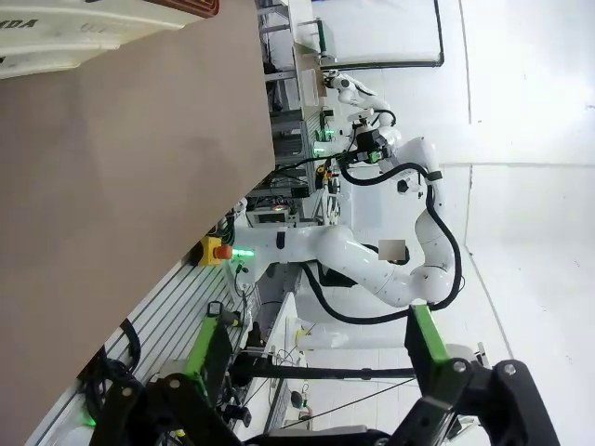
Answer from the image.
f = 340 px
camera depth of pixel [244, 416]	0.85 metres
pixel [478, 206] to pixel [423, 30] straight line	2.52 metres
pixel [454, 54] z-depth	3.58 metres
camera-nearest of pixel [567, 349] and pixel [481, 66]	pixel [567, 349]
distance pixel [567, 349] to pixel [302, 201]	3.09 metres
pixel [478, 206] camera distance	4.31 metres
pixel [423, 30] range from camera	3.53 metres
